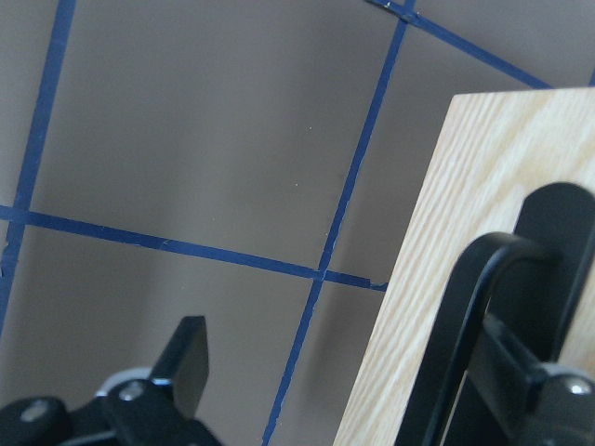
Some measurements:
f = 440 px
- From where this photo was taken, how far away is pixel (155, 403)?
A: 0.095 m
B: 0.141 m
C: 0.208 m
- A
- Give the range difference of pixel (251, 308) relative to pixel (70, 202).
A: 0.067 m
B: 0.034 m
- A
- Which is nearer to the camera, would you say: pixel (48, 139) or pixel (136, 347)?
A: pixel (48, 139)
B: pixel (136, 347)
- A
